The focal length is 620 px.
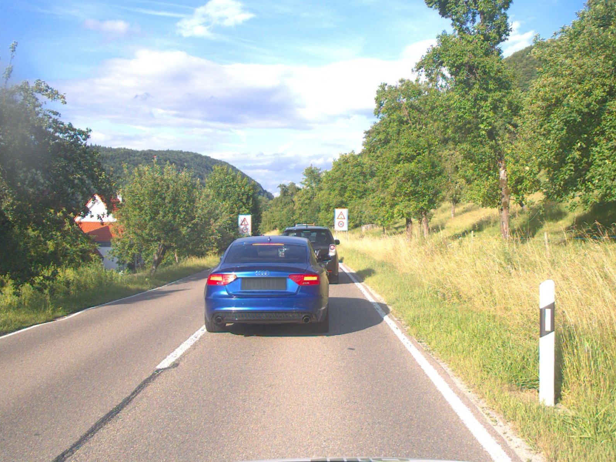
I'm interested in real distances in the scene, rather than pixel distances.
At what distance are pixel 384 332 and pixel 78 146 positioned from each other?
40.6 ft

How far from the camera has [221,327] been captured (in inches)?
354

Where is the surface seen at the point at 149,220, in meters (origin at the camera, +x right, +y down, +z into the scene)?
(-9.07, -0.56, 35.94)

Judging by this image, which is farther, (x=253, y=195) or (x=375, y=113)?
(x=253, y=195)

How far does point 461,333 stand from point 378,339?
1250mm

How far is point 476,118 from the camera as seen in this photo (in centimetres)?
1985

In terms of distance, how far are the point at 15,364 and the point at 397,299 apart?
7.61 metres

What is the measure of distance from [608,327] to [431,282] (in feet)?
21.2

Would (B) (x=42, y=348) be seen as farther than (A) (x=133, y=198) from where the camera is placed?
No

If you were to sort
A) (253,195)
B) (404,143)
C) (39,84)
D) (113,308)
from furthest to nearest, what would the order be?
(253,195)
(404,143)
(39,84)
(113,308)

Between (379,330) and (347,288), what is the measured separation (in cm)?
675

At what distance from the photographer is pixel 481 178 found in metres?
19.7

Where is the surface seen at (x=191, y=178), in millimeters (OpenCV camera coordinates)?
(-6984, -3042, 37587)

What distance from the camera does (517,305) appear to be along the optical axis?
8714 millimetres

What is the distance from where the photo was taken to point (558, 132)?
1359 cm

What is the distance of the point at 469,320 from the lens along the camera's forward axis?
875cm

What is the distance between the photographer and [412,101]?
32158mm

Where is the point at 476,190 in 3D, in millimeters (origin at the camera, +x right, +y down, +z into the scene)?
(5194, -1176, 18973)

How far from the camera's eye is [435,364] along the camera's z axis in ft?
23.4

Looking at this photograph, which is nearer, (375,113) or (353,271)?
(353,271)

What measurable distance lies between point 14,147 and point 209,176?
5264cm

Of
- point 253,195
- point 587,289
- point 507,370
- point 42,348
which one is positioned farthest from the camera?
point 253,195

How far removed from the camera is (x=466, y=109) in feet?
60.0
